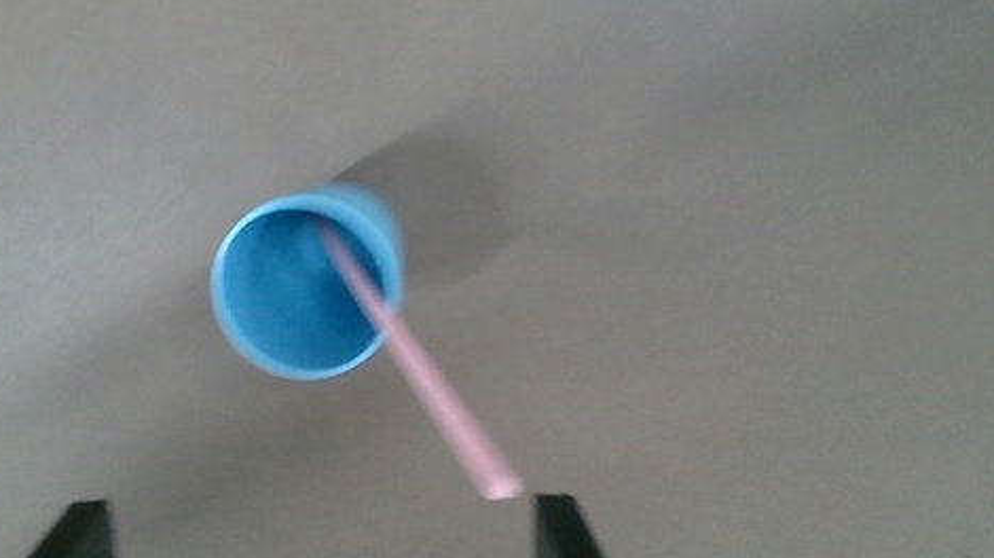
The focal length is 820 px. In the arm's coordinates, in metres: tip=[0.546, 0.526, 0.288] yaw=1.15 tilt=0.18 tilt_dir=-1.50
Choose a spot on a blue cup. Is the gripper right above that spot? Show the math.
Blue cup: pixel (271, 313)
Going straight down, the gripper lands at: (438, 229)
Gap right in the image ≈ -0.072 m
Gap up in the image ≈ -0.027 m
Image right, in the arm's axes = (cos(yaw), sin(yaw)) = (cos(1.15), sin(1.15)) = (0.408, 0.913)
Image up, in the arm's axes = (-sin(yaw), cos(yaw)) = (-0.913, 0.408)
Move = gap right × image right + gap up × image up = -0.072 × (0.408, 0.913) + (-0.027) × (-0.913, 0.408) = (-0.005, -0.077) m
Goal = tip + move = (0.546, 0.526) + (-0.005, -0.077) = (0.541, 0.449) m
Distance to move = √((-0.005)² + (-0.077)²) = 0.077 m
Lined up (within 0.02 m)? 0.077 ≥ 0.02, so no
